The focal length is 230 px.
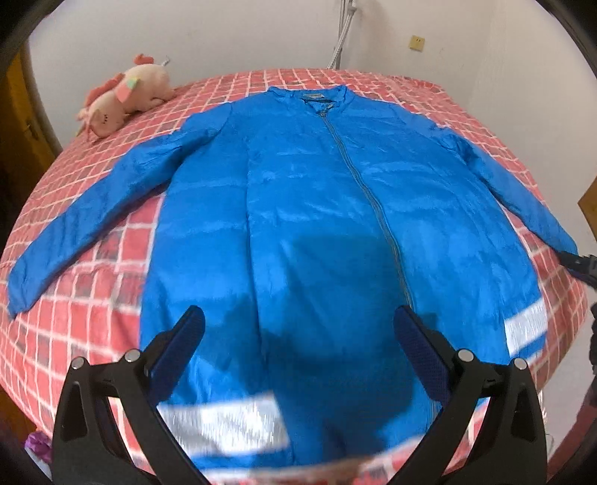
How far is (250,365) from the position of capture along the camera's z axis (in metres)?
0.14

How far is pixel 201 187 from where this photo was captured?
233mm

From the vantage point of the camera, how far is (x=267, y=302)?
167 mm

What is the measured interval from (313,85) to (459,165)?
1.357 feet

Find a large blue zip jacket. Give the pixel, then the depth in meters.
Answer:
(299,209), 0.214 meters

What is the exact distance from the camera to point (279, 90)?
1.280 ft

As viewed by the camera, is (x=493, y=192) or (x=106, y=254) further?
(x=493, y=192)

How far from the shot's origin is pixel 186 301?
161 millimetres

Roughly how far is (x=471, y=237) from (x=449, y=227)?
34mm

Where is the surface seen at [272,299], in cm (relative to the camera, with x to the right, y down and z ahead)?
(-2.0, 4.0, 16.9)

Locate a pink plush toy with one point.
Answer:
[123,97]

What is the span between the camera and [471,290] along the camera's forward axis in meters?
0.18

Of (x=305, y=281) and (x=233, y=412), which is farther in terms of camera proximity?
(x=305, y=281)

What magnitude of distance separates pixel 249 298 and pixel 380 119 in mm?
391

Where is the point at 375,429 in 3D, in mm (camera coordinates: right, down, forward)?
(51, 124, 110)

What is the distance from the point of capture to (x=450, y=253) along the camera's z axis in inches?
7.73

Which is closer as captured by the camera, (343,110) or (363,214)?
(363,214)

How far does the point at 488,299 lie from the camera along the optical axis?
170mm

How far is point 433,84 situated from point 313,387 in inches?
41.03
